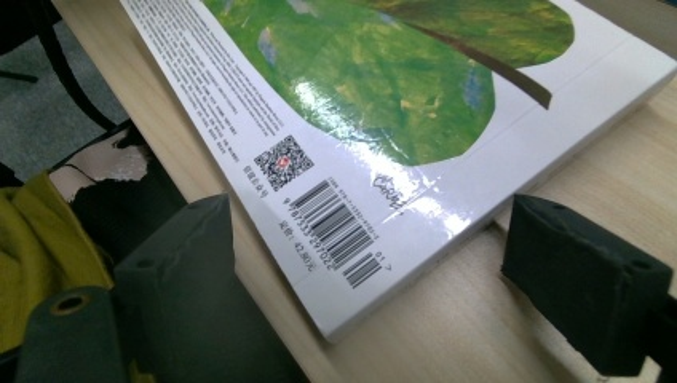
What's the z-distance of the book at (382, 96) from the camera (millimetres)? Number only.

118

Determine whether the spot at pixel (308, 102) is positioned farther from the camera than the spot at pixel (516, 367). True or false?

true

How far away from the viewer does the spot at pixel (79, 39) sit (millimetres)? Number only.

188

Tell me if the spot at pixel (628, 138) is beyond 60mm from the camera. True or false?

true

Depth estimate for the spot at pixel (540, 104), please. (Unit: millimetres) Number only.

107

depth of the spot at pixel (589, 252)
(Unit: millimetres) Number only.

62

